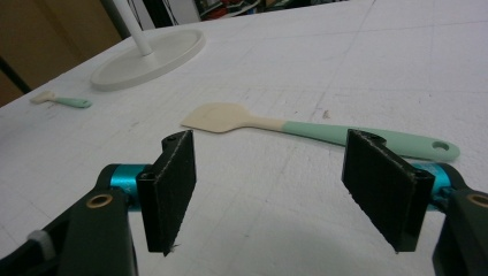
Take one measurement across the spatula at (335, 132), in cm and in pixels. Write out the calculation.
Actual span: about 21.1 cm
Endpoints: (189, 113), (458, 148)
Span in the image = sqrt((458 - 189)^2 + (148 - 113)^2) = 271 px
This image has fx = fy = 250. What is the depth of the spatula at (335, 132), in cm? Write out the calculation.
Distance from the camera = focal length * actual span / span in the image = 250 * 21.1 / 271 = 19.5 cm
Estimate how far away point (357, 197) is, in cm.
9.1
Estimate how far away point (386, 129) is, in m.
0.168
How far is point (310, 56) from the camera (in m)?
0.280
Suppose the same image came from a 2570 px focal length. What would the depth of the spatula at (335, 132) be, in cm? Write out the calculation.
Distance from the camera = focal length * actual span / span in the image = 2570 * 21.1 / 271 = 200.1 cm
